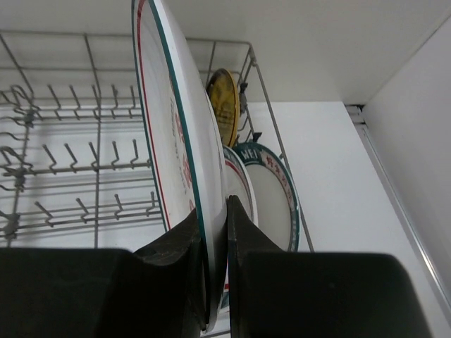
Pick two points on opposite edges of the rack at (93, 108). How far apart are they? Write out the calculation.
Physical span ~ 29.3 cm
Opposite edges: (81, 33), (81, 229)
Span in pixels = 229 - 33 = 196 px
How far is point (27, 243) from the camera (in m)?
0.39
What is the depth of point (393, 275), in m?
0.03
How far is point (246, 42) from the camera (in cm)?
46.9
